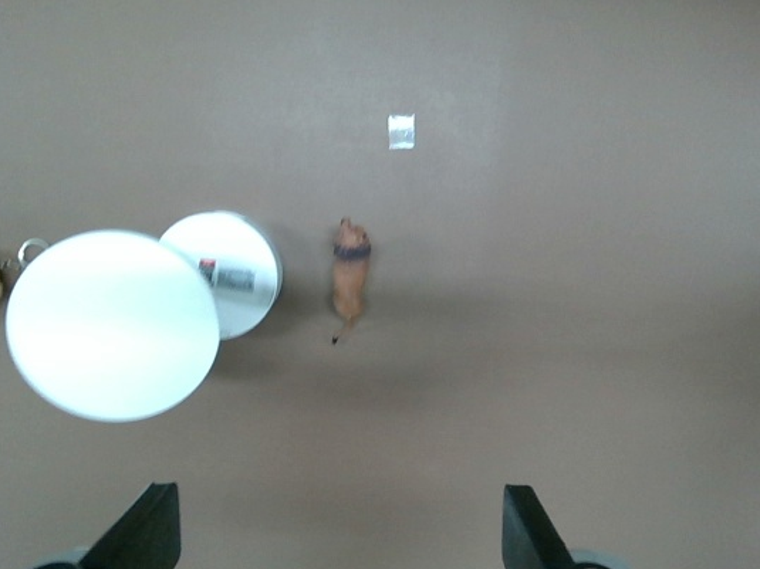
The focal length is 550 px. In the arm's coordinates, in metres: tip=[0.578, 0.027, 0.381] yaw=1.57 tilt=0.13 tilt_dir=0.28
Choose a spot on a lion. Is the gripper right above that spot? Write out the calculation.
Lion: at (351, 266)
Spot straight below the gripper: (353, 281)
Error right in the image ~ -0.001 m
Error up in the image ~ 0.015 m
Image right, in the arm's axes = (cos(yaw), sin(yaw)) = (cos(1.57), sin(1.57)) = (0.001, 1.000)
Image up, in the arm's axes = (-sin(yaw), cos(yaw)) = (-1.000, 0.001)
Move = error right * image right + error up * image up = -0.001 * (0.001, 1.000) + 0.015 * (-1.000, 0.001) = (-0.015, -0.001) m
New position = tip + move = (0.578, 0.027) + (-0.015, -0.001) = (0.563, 0.026) m
Length of the move = sqrt((-0.015)**2 + (-0.001)**2) = 0.015 m
Lined up (within 0.02 m)? 0.015 < 0.02, so yes
